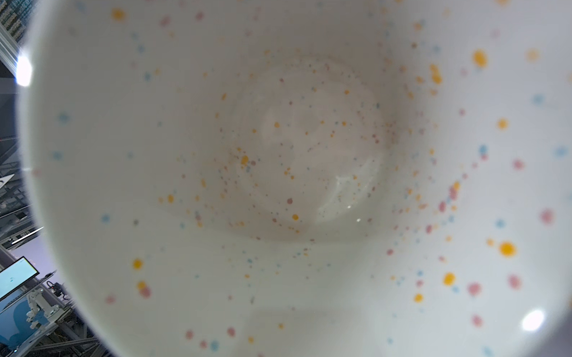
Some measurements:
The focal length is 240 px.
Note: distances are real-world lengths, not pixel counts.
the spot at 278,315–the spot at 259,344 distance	1.0 centimeters
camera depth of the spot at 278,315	7.2 centimeters
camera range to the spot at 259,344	6.4 centimeters
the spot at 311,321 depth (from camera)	7.2 centimeters
